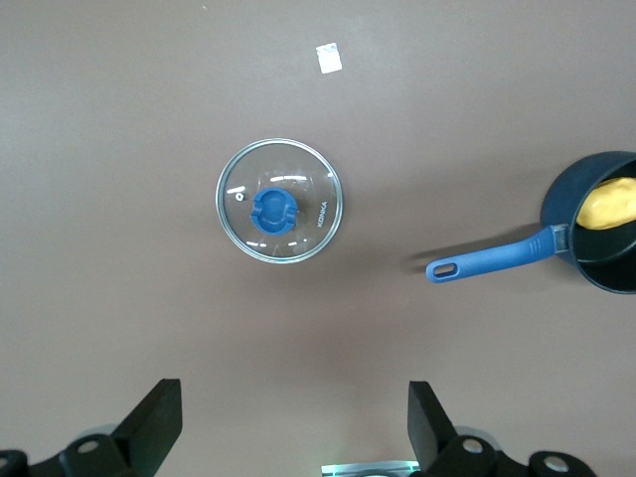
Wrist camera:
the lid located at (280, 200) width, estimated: 6.7 inches
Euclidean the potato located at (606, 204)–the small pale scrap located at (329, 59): 15.5 inches
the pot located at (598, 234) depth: 20.7 inches
